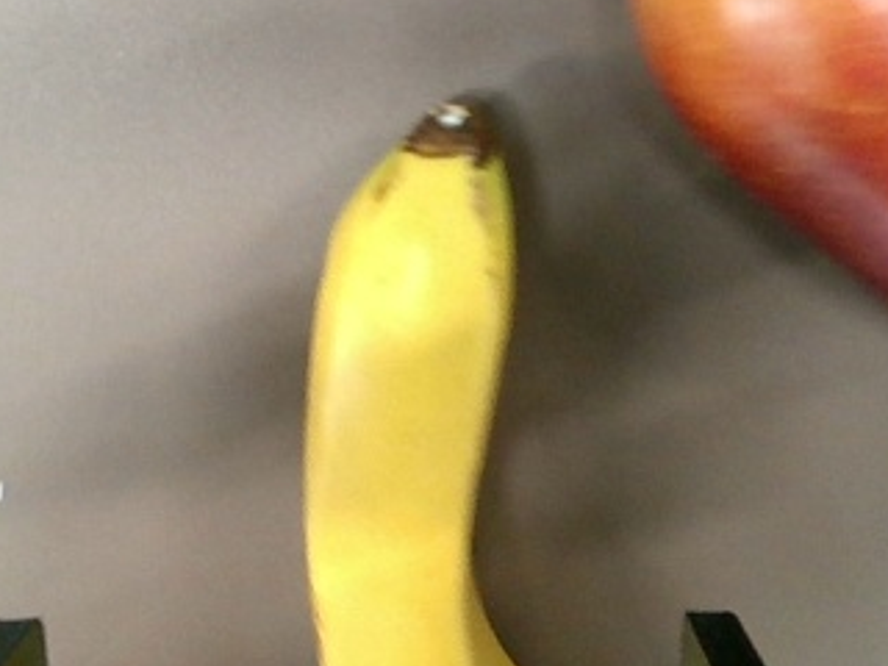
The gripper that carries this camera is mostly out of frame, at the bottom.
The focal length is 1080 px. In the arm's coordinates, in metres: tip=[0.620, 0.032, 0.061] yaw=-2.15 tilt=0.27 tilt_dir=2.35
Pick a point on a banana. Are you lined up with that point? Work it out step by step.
Banana: at (428, 531)
Where the gripper would land: (394, 500)
Gap right in the image ≈ 0.005 m
Gap up in the image ≈ -0.008 m
Image right, in the arm's axes = (cos(yaw), sin(yaw)) = (cos(-2.15), sin(-2.15)) = (-0.547, -0.837)
Image up, in the arm's axes = (-sin(yaw), cos(yaw)) = (0.837, -0.547)
Move = gap right × image right + gap up × image up = 0.005 × (-0.547, -0.837) + (-0.008) × (0.837, -0.547) = (-0.009, 0.000) m
Target = tip + move = (0.620, 0.032) + (-0.009, 0.000) = (0.611, 0.032) m
Length of the move = √((-0.009)² + 0.000²) = 0.009 m
Lined up (within 0.02 m)? 0.009 < 0.02, so yes
